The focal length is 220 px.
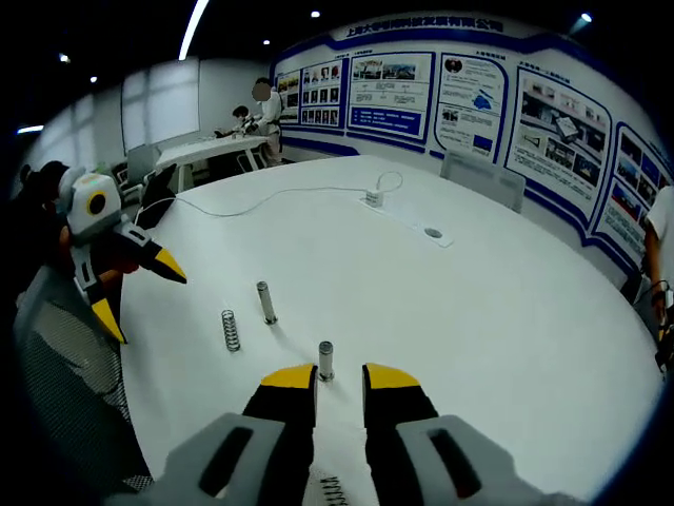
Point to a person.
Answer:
(263,106)

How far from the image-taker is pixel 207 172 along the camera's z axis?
330.9cm

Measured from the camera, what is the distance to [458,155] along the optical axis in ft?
2.835

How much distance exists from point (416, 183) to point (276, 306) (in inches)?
27.40

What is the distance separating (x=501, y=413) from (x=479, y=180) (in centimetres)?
99.2

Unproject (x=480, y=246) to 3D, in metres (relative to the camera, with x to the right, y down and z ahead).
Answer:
(0.317, -0.032, 0.433)

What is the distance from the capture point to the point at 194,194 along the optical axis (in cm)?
59.0

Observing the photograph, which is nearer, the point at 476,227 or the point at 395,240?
the point at 395,240

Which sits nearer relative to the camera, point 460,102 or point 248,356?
point 248,356

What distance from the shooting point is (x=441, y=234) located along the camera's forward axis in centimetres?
45.5

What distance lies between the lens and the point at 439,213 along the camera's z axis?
554 mm

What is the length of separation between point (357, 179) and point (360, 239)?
396 mm

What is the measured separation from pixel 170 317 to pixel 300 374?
25.6 centimetres

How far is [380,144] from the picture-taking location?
237.5cm

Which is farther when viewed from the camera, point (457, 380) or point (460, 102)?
point (460, 102)

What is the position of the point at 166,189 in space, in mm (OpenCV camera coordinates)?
(-578, -236, 543)

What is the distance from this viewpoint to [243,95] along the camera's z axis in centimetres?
328.2

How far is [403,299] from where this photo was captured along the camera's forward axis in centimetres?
29.3
